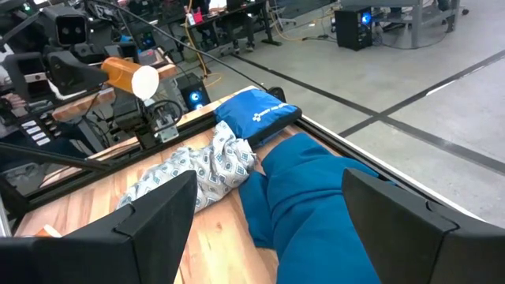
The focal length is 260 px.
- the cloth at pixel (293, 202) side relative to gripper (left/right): Right
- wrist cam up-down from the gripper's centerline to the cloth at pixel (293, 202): Down by 0.150 metres
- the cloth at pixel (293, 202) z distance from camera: 0.360 metres
